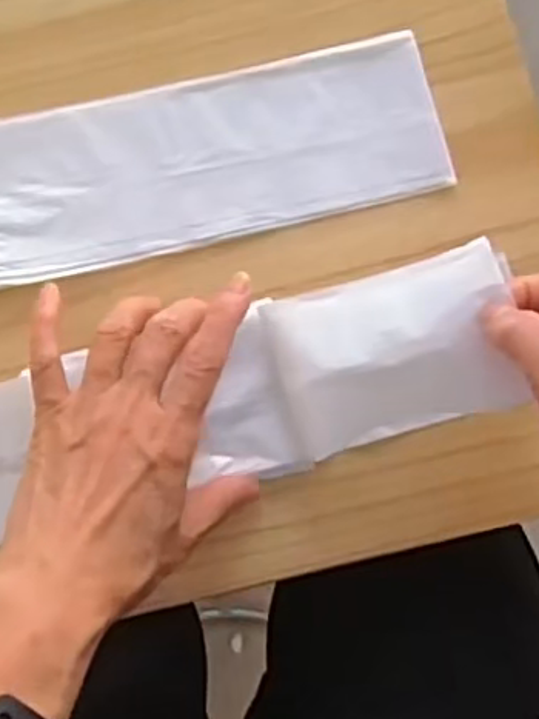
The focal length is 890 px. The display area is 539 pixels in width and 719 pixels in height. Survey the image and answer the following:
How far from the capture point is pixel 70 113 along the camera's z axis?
0.43 metres

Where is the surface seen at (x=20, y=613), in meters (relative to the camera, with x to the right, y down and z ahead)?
(-0.092, 0.093, 0.328)

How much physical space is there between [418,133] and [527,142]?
0.06m

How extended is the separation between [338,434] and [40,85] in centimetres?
23.7

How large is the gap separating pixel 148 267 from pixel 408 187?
138mm

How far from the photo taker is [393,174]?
0.46 metres

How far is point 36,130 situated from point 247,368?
160 mm

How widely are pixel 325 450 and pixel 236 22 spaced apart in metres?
0.23

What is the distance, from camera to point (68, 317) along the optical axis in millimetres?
428

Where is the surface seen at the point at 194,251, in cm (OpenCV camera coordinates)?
(-3.8, -5.5, 44.7)

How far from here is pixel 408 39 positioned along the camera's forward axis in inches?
18.33

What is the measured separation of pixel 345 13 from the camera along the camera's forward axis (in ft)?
1.53

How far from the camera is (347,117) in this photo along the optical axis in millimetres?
464

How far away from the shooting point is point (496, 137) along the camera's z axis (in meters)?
0.47

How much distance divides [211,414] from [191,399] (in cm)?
6.1

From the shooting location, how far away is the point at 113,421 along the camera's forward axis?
0.38 metres

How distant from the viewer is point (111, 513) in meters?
0.36

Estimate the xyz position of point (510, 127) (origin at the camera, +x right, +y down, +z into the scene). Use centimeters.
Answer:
(12.1, -12.1, 47.5)
